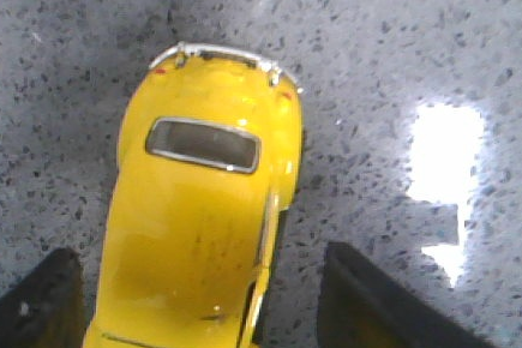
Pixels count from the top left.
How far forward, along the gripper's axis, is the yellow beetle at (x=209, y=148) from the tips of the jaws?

0.028 m

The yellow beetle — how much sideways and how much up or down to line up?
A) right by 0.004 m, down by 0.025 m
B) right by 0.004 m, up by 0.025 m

B)

